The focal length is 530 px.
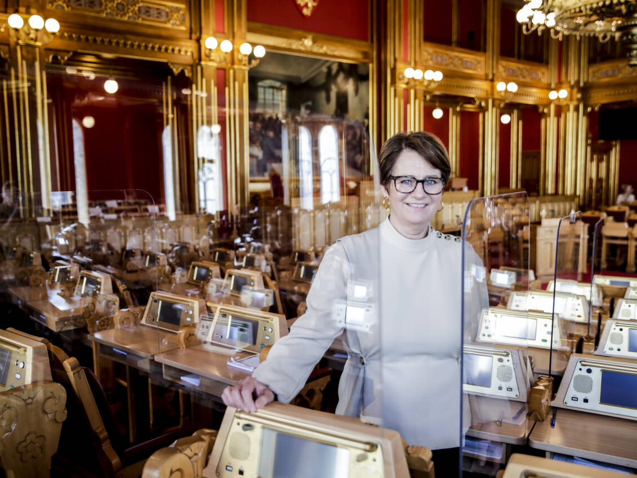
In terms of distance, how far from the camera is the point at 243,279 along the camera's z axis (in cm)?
428

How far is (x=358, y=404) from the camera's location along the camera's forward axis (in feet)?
4.14

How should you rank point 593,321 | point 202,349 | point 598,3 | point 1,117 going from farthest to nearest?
point 1,117 → point 598,3 → point 593,321 → point 202,349

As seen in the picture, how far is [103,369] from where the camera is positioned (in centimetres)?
352

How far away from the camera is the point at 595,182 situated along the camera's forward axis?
47.6ft

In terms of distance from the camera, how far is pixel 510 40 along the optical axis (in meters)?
13.3

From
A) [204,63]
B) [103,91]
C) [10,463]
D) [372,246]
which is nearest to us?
[372,246]

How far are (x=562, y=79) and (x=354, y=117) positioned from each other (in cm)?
601

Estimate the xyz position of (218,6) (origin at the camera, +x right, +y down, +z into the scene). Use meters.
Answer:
(-1.63, -3.81, 8.66)

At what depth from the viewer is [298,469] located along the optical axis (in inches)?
43.2

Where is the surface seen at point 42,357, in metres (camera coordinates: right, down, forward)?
(-1.10, 0.47, 2.09)

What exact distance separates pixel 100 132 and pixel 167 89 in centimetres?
153

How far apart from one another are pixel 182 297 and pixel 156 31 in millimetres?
6223

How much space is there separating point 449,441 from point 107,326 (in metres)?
2.84

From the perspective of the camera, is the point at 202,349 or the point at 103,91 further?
the point at 103,91

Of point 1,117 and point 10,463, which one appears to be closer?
point 10,463

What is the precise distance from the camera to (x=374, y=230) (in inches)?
54.8

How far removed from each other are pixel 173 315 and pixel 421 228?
231cm

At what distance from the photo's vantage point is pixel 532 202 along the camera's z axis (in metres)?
11.9

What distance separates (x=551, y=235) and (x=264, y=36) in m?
6.03

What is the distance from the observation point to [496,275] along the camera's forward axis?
1906 millimetres

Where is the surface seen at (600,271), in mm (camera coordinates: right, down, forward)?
(4524, 521, 8503)
